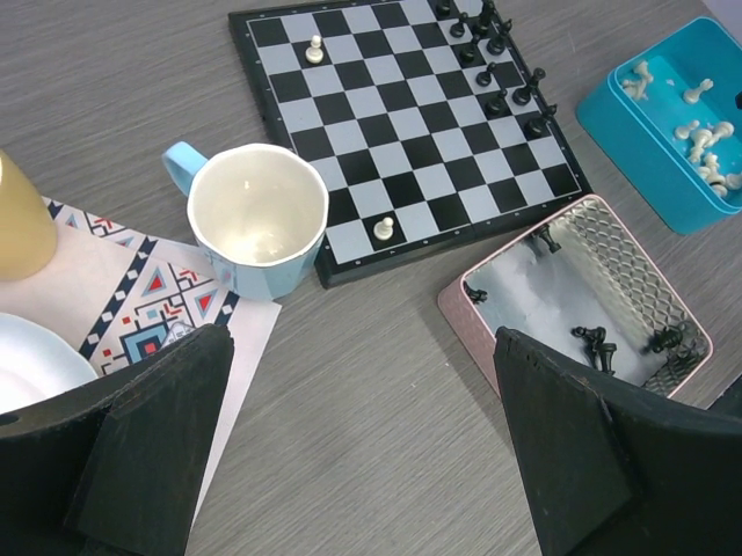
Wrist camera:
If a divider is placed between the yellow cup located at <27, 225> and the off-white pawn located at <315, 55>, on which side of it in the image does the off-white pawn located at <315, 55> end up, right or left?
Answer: right
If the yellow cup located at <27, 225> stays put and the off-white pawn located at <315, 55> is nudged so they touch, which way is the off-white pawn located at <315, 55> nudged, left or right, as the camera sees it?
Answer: left
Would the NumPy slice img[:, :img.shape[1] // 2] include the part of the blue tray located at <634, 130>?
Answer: no
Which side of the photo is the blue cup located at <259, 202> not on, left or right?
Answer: right
